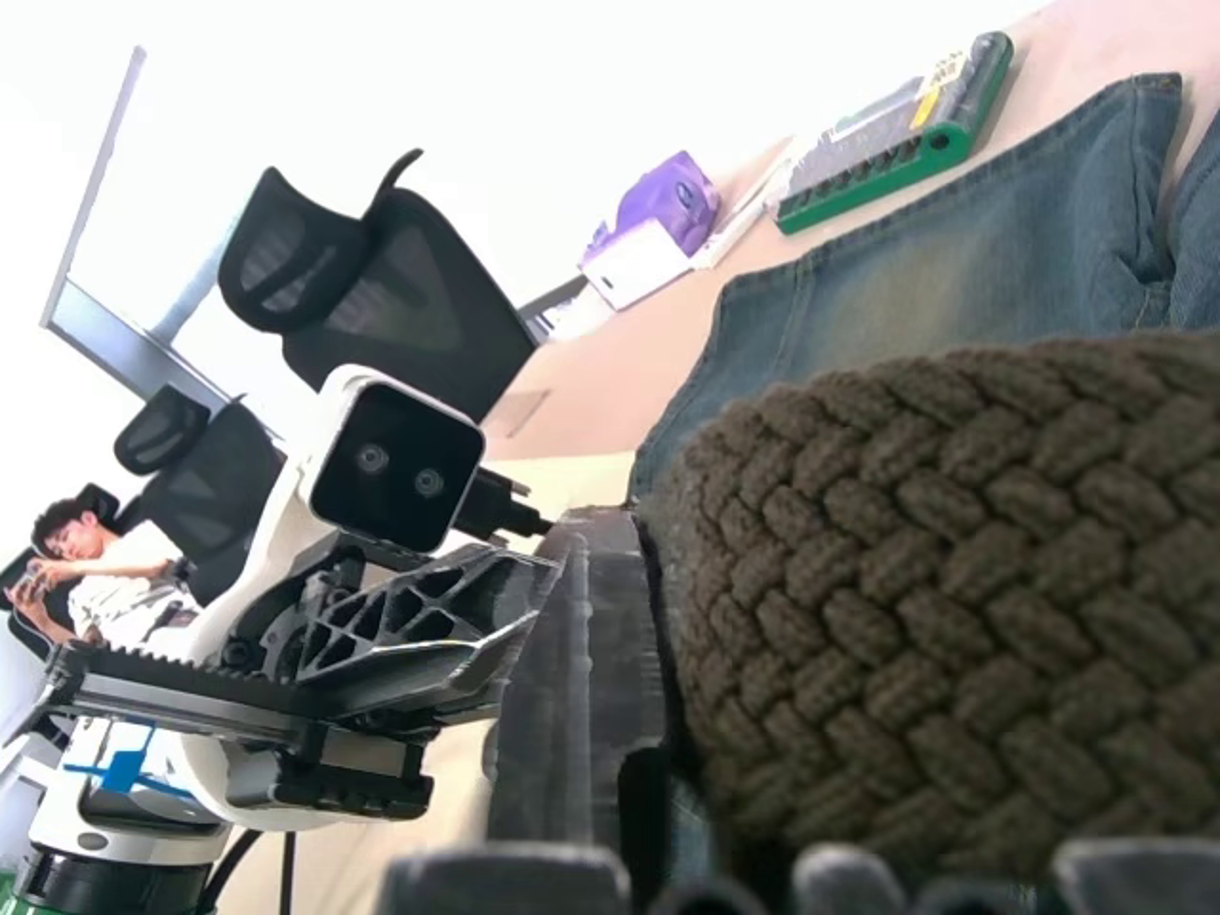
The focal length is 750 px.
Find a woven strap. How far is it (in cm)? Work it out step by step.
Pixel: (942, 567)
Opposite edges: (927, 359), (958, 869)
Size in the image = √((958 − 927)² + (869 − 359)²) = 511 px
True size ≈ 4.2 cm
Depth = focal length × true size ÷ size in the image = 750 × 4.2 ÷ 511 = 6.2 cm
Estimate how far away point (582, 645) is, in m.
0.079
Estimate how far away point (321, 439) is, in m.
0.198
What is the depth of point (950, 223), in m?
0.403
